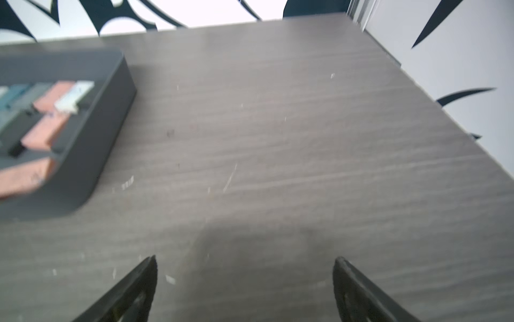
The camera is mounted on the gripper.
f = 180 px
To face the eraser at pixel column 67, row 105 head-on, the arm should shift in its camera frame up.
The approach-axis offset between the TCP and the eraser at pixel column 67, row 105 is 15 cm.
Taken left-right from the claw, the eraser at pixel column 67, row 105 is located 22 cm to the left.
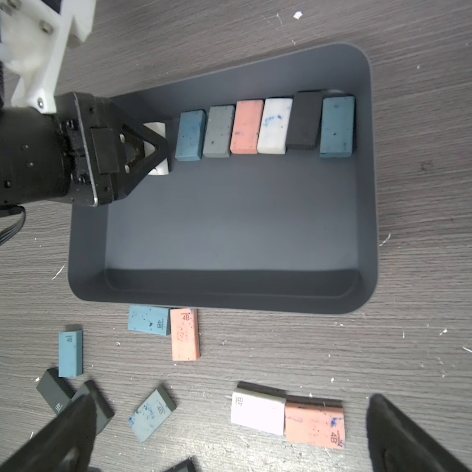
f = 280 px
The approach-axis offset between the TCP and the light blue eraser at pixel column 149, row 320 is 15 cm.
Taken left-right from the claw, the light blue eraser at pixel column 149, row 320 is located 9 cm to the left.
